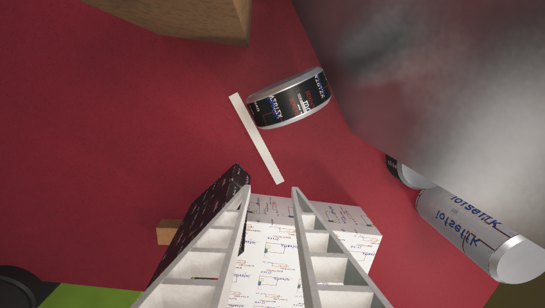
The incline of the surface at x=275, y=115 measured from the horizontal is 28°.
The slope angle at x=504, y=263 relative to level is 0°.
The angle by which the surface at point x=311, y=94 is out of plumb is 66°.
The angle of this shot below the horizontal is 71°.
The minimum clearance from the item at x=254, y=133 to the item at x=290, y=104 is 1.9 cm.
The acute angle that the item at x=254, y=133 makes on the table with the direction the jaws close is 62°.
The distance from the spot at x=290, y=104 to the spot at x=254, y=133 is 9.9 cm.
